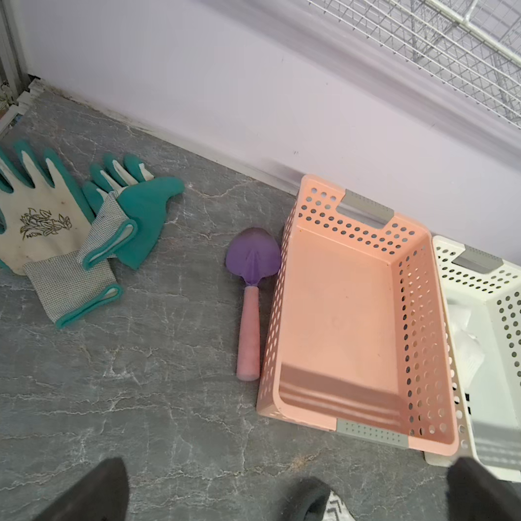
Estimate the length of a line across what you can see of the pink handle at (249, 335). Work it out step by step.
Real size ≈ 10.3 cm
Edges: (248, 380), (252, 286)
Apparent size = sqrt((252 - 248)^2 + (380 - 286)^2) = 94 px
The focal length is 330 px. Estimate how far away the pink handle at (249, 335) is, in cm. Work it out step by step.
Distance from the camera = focal length * real size / apparent size = 330 * 10.3 / 94 = 36.2 cm
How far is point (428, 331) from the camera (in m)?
0.428
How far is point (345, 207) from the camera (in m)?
0.487
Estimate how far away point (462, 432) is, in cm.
36.6
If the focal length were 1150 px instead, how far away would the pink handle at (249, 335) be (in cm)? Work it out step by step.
Distance from the camera = focal length * real size / apparent size = 1150 * 10.3 / 94 = 126.0 cm
